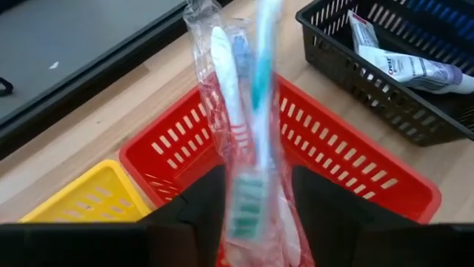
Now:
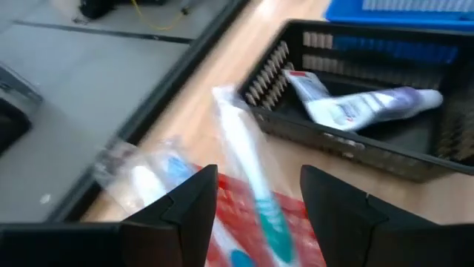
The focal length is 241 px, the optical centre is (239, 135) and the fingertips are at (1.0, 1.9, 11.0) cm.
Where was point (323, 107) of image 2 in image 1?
[372, 53]
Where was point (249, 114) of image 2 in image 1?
[302, 36]
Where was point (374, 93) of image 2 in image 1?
[423, 59]
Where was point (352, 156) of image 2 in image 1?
[375, 104]
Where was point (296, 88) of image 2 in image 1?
[353, 30]
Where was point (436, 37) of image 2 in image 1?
out of view
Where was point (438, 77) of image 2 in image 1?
out of view
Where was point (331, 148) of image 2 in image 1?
[362, 92]
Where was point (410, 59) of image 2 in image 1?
[471, 41]
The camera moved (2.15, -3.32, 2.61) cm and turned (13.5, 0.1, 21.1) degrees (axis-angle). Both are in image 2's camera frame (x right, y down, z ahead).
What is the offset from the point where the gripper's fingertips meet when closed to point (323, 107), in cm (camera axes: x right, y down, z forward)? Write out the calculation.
Same point in image 1: (372, 53)
Lens distortion: small
Without the rotation = (372, 53) rotated by (-13.5, -0.1, -21.1) degrees = (336, 73)
Disparity in y = 73 - 107 = -34 px
Pixels from centre = 73 - 135 = -62 px
Depth = (focal length × move down - pixels from centre × move ahead) / disparity = (241 × (-3.32) - (-62) × 2.61) / (-34) = (-800.12 - (-161.82)) / (-34) = -638.3 / (-34) = 18.8 cm
Right of the camera = (x - centre x) × depth / focal length = (323 - 239) × 18.8 / 241 = 6.6 cm
Down from the camera = (y - centre y) × depth / focal length = (107 - 135) × 18.8 / 241 = -2.2 cm
Offset = (right, down, depth) - fingertips = (6.6, -2.2, 18.8) - (1.0, 1.9, 11.0) = (5.6, -4.1, 7.8) cm
Between the fingers? no
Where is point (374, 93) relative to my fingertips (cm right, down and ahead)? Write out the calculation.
Same point in image 1: (423, 59)
Lens distortion: small
Without the rotation = (423, 59) rotated by (-13.5, -0.1, -21.1) degrees = (382, 61)
Disparity in y = 61 - 93 = -32 px
Pixels from centre = 61 - 135 = -74 px
Depth = (focal length × move down - pixels from centre × move ahead) / disparity = (241 × (-3.32) - (-74) × 2.61) / (-32) = (-800.12 - (-193.14)) / (-32) = -606.98 / (-32) = 19.0 cm
Right of the camera ≈ 10.8 cm
Down from the camera ≈ -3.4 cm
Offset = (right, down, depth) - fingertips = (10.8, -3.4, 19.0) - (1.0, 1.9, 11.0) = (9.8, -5.3, 8.0) cm
Between the fingers? no
